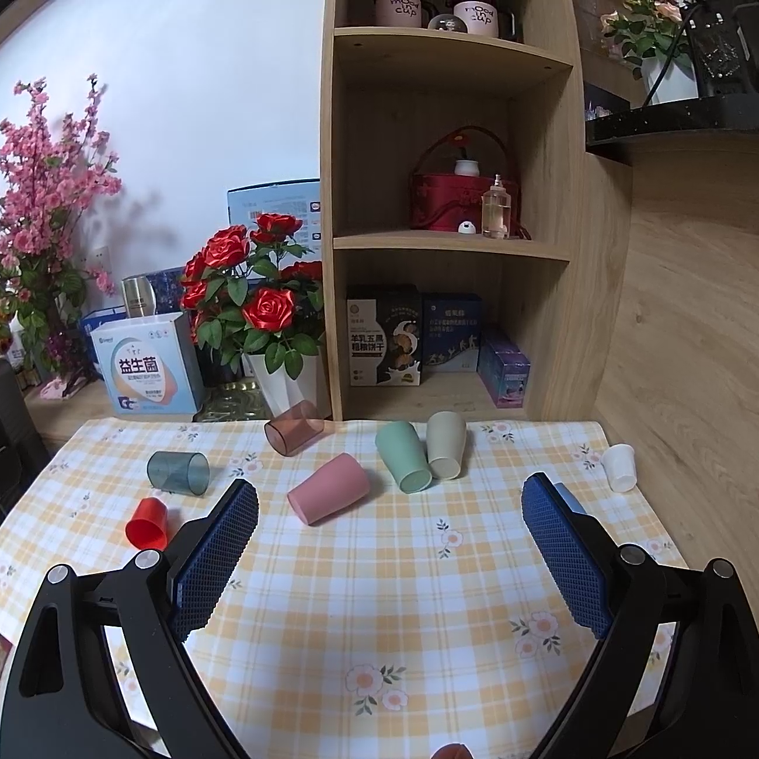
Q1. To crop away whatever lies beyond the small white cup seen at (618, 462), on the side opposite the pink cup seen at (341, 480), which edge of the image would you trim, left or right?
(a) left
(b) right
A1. b

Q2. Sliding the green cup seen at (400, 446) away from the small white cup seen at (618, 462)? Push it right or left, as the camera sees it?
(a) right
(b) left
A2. b

